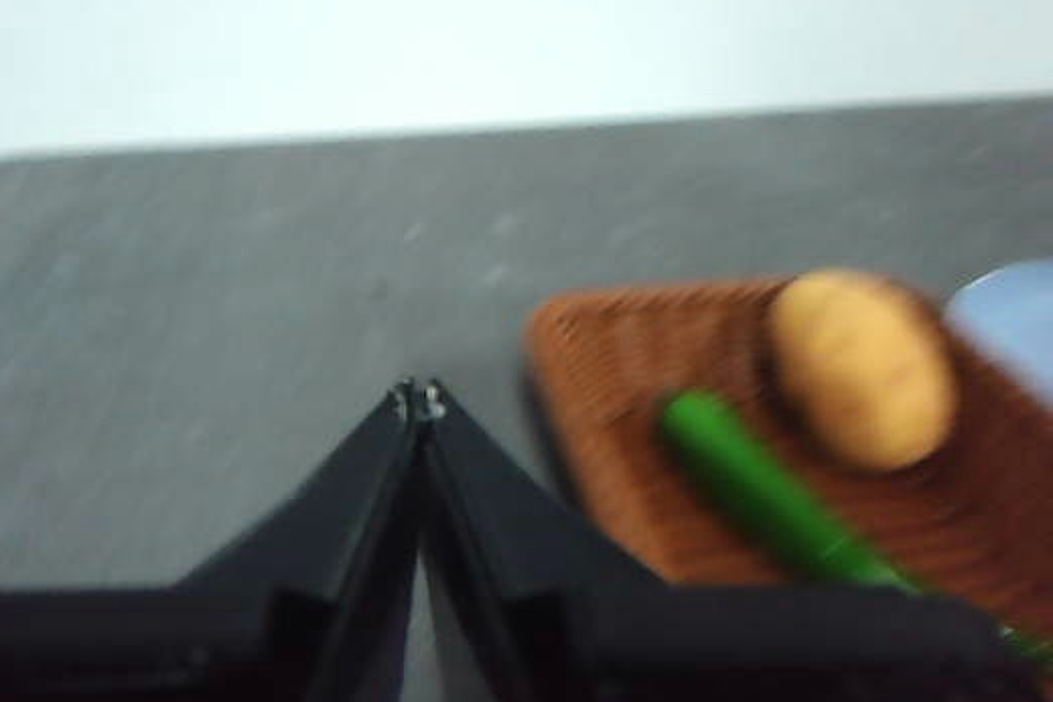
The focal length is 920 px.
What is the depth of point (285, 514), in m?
0.092
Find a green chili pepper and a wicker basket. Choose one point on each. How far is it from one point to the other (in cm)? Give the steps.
Green chili pepper: at (731, 465), depth ≈ 37.2 cm
Wicker basket: at (964, 518), depth ≈ 37.7 cm
Difference across the image ≈ 9.9 cm
Depth difference = 37.7 - 37.2 = 0.5 cm
Distance = √(difference across the image² + depth difference²) = √(9.9² + 0.5²) = 9.9 cm
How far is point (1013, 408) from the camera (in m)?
0.372
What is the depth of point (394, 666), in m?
0.109
